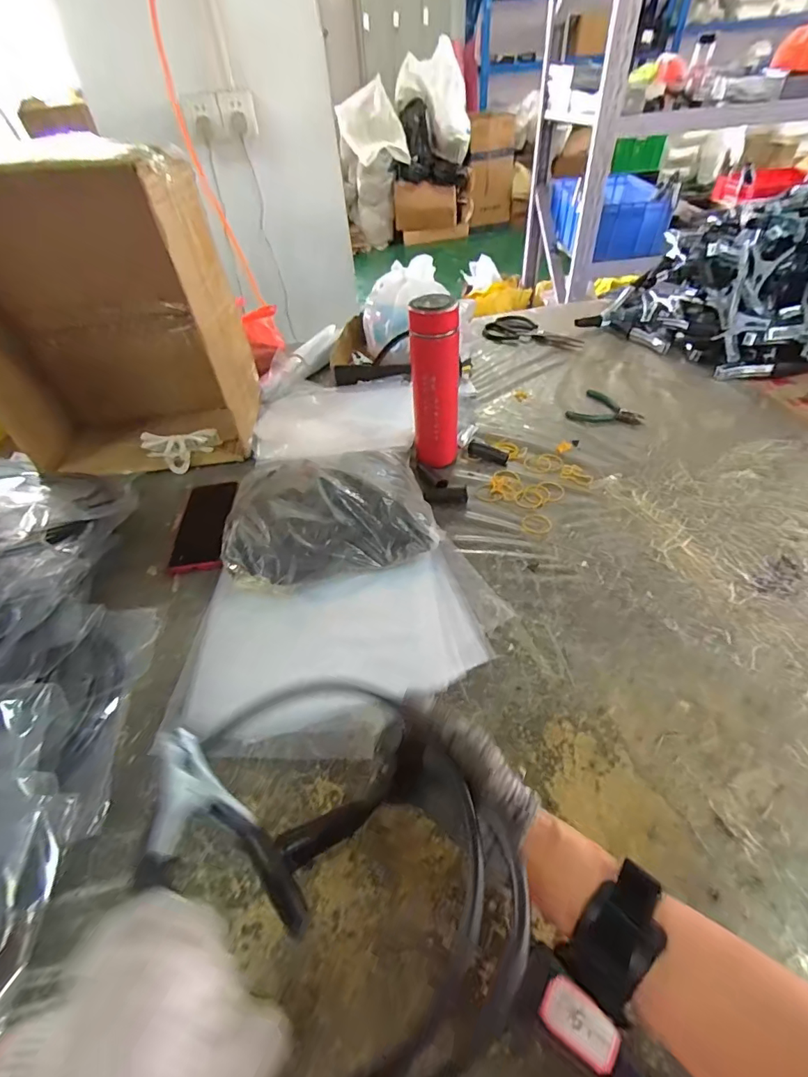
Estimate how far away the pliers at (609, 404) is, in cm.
78.3
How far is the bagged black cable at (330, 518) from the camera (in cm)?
60.6
